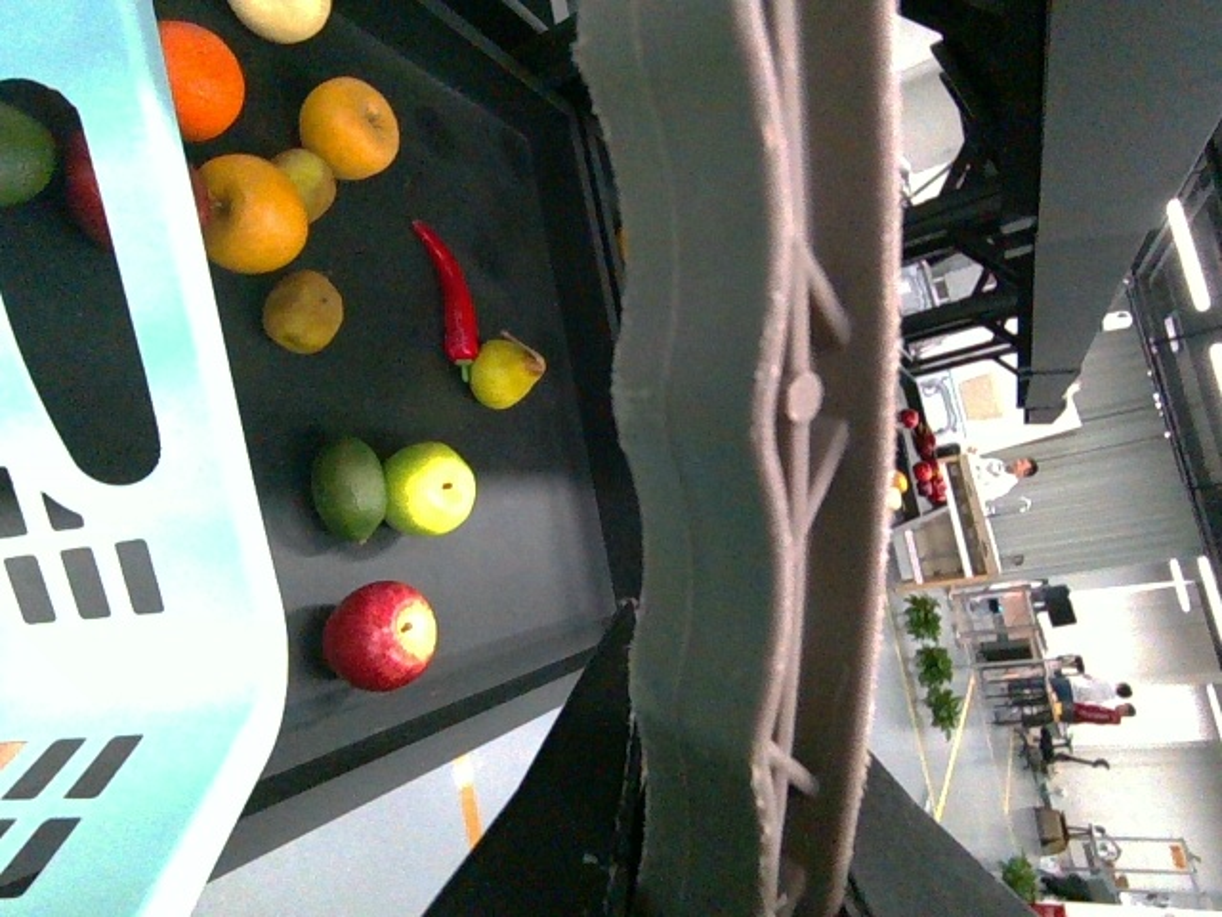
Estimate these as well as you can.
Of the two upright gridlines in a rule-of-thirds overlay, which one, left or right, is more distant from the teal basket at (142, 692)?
right
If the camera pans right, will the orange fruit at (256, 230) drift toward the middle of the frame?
no
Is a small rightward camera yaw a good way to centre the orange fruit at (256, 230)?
no
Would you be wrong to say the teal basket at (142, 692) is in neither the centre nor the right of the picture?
no
